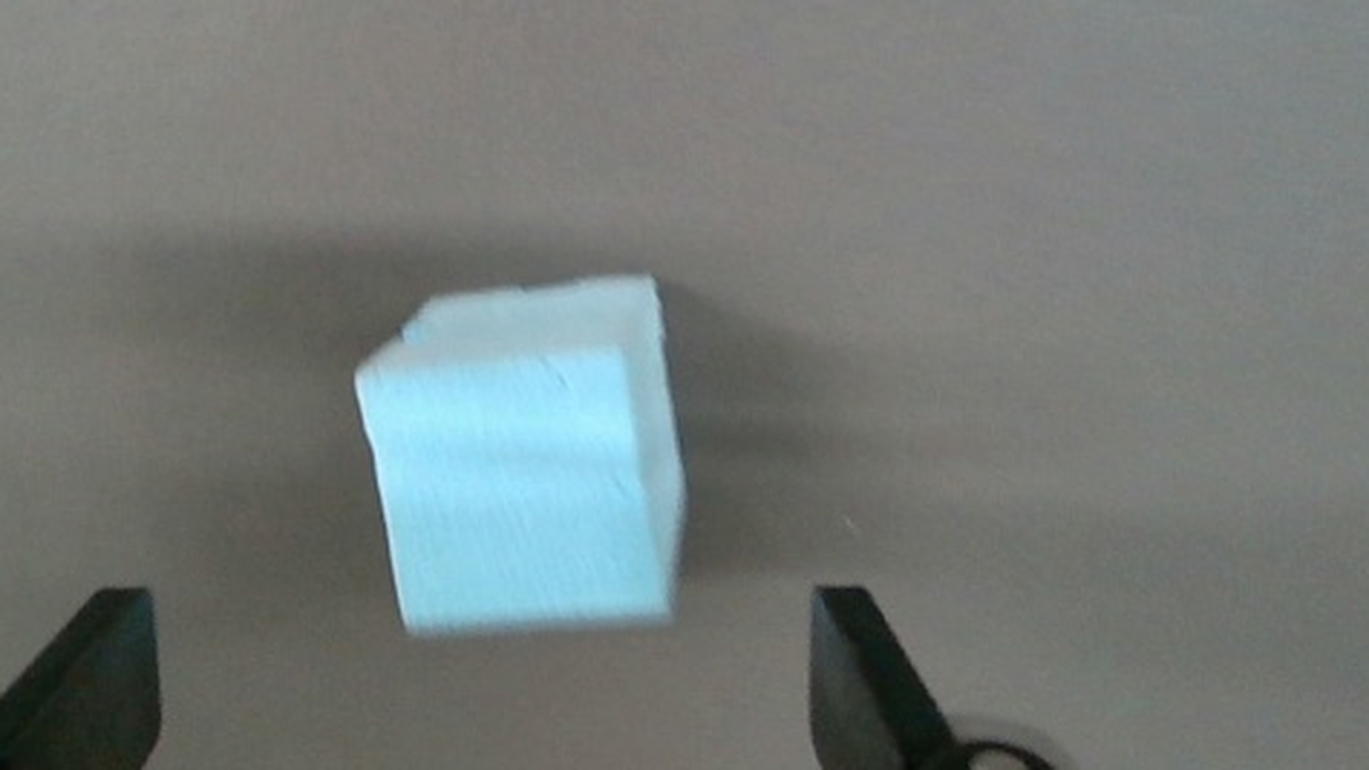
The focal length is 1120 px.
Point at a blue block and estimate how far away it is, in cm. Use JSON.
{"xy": [517, 416], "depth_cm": 23.0}
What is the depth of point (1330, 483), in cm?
26.5
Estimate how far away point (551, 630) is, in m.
0.31
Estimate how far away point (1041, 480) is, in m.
0.28
